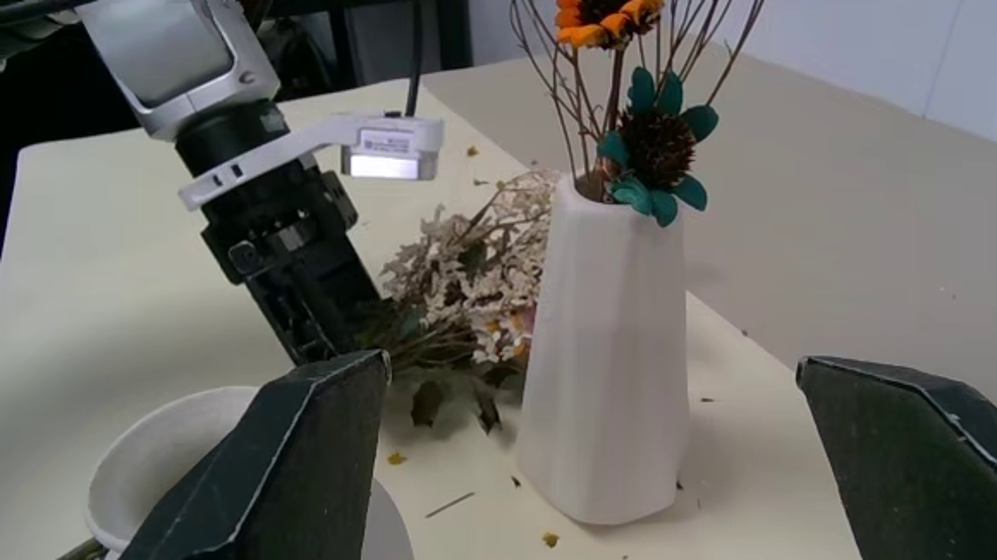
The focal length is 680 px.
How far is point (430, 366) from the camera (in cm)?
33.5
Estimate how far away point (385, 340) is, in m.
0.33
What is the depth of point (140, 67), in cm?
27.3
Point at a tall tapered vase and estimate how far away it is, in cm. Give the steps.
Location: (605, 392)
Edges: (533, 344), (684, 367)
Apparent size = sqrt((684 - 533)^2 + (367 - 344)^2) = 153 px
Real size ≈ 5.9 cm
Depth = focal length * real size / apparent size = 680 * 5.9 / 153 = 26.2 cm
